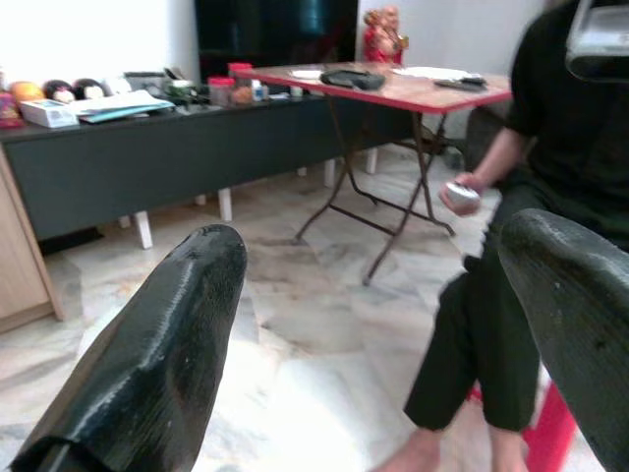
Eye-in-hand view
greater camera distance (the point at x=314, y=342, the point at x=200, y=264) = the point at x=314, y=342
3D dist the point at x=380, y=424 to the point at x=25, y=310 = 1072 millimeters
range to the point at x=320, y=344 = 1203 millimeters
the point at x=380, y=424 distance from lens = 972 millimeters
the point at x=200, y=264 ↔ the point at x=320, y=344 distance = 1179 millimeters
